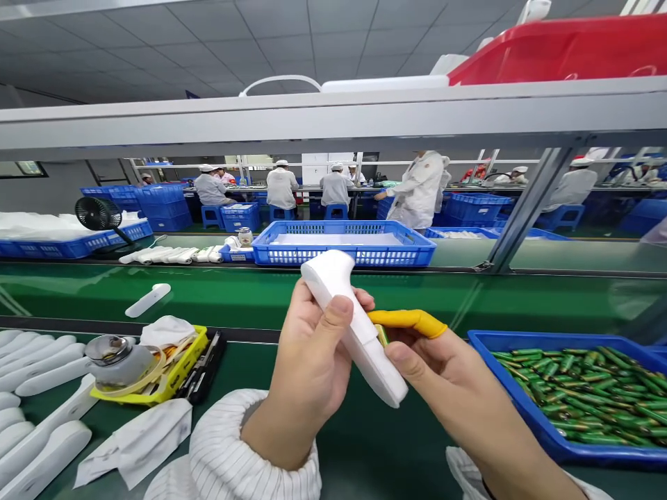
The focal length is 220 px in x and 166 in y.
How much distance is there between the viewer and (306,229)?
1076 mm

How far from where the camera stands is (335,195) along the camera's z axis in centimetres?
343.2

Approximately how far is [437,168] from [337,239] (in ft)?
5.40

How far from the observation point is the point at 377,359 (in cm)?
14.9

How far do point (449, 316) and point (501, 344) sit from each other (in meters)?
0.58

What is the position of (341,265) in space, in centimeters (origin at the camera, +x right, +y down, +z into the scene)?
(0.5, 1.6, 17.1)

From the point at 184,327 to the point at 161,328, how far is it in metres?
0.04

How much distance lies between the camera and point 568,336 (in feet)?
1.40

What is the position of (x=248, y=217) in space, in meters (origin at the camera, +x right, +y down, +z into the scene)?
(-1.380, -0.698, 3.343)

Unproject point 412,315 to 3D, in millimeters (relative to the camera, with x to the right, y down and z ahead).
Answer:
(60, 68, 179)

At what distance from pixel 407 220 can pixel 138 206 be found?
4.28 metres

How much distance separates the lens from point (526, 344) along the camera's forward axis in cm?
42.8

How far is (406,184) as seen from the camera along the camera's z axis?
6.718 feet

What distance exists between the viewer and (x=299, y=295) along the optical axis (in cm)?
18.3

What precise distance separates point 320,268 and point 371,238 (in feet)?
2.90

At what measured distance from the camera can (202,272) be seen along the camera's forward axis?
76.3 centimetres

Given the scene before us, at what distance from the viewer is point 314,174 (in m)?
4.59
